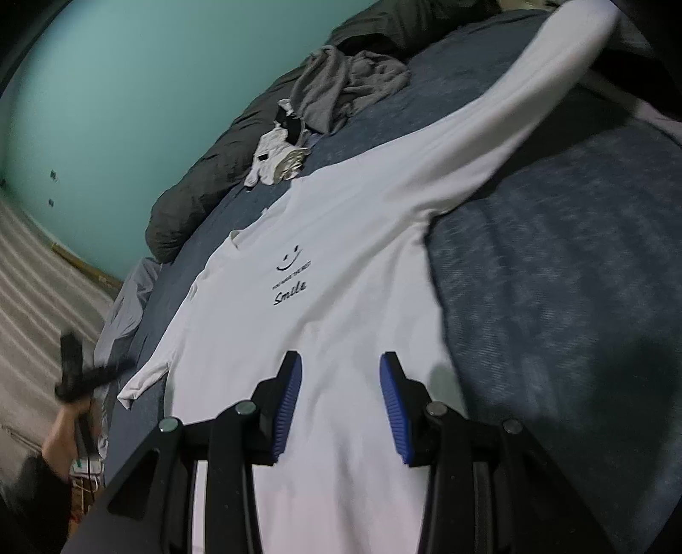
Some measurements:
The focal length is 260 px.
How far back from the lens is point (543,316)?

Roughly 10.8 centimeters.

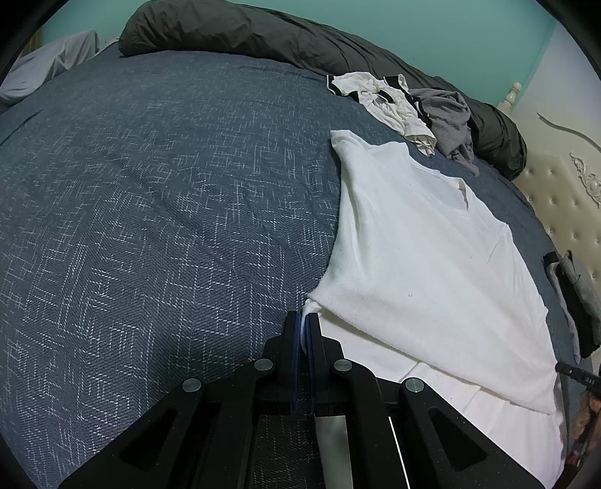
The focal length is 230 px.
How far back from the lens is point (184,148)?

Roughly 17.0 centimeters.

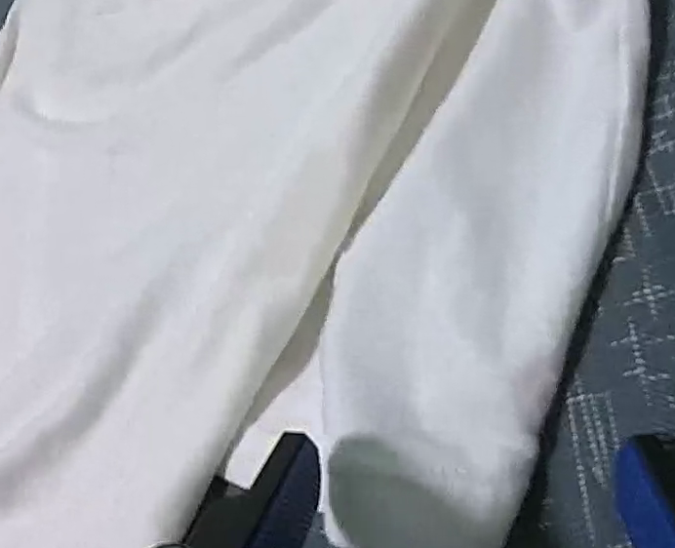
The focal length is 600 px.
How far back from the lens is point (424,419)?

Roughly 12.8 centimeters.

